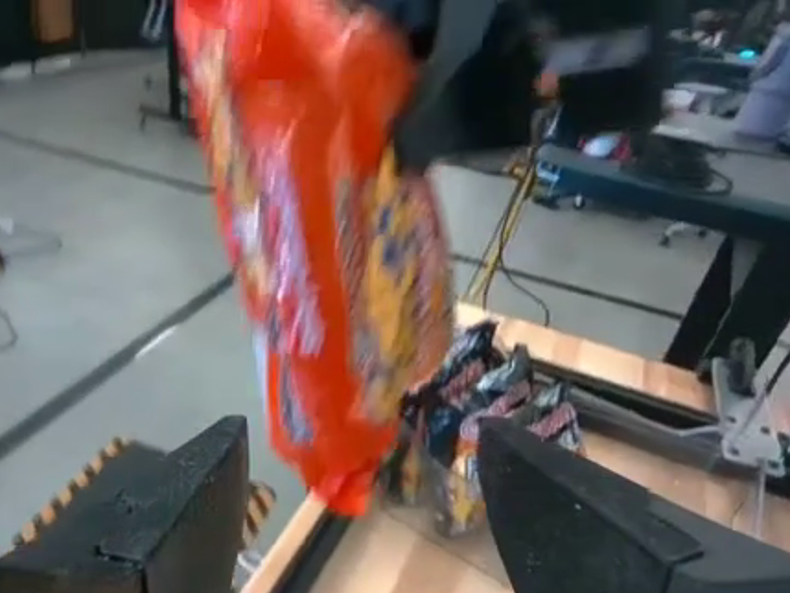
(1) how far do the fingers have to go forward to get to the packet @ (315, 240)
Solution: about 4.9cm
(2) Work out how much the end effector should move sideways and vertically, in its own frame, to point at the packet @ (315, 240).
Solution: 0.9cm left and 2.8cm up
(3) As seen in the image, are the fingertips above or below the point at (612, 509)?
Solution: above
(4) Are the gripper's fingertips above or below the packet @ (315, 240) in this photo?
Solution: below
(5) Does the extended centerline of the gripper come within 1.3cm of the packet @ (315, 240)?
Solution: no
